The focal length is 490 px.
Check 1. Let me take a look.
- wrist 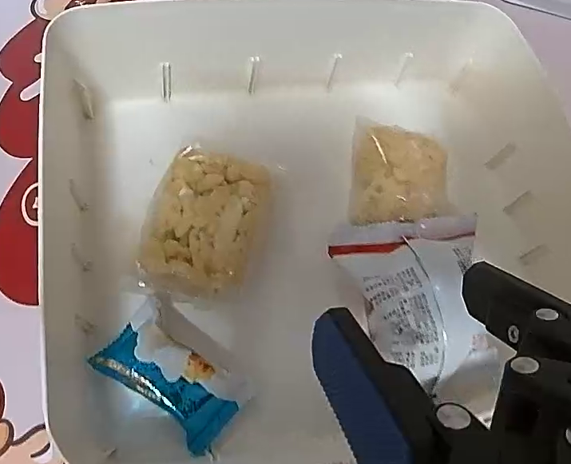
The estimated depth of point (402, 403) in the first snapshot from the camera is 9 cm.
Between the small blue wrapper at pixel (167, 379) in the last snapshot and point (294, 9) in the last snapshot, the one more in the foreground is the small blue wrapper at pixel (167, 379) in the last snapshot.
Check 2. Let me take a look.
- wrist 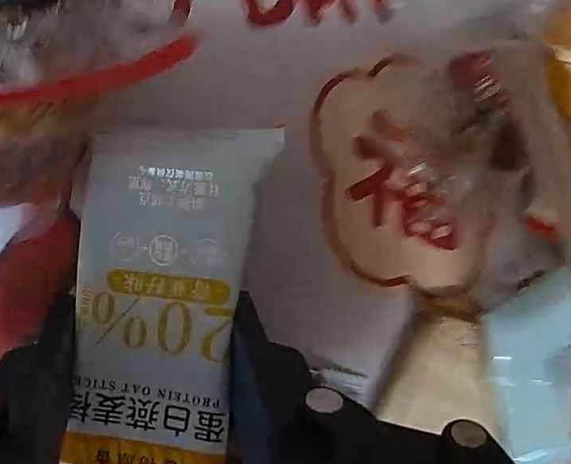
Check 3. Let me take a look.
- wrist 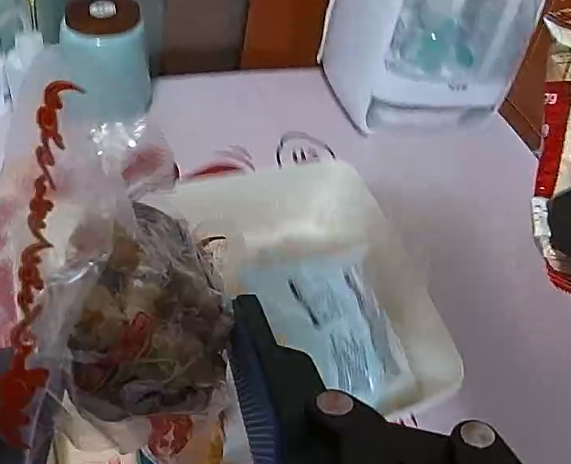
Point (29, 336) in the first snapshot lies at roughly 25 cm from the camera.
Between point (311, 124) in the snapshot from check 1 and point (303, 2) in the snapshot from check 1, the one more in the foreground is point (303, 2) in the snapshot from check 1.
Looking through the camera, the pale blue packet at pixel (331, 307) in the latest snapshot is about 37 cm away.
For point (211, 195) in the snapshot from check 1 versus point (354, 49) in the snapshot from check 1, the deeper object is point (354, 49) in the snapshot from check 1.
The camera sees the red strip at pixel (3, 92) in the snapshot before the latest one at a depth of 8 cm.
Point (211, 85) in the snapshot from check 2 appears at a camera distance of 16 cm.
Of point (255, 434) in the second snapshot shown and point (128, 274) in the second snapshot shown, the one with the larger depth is point (128, 274) in the second snapshot shown.
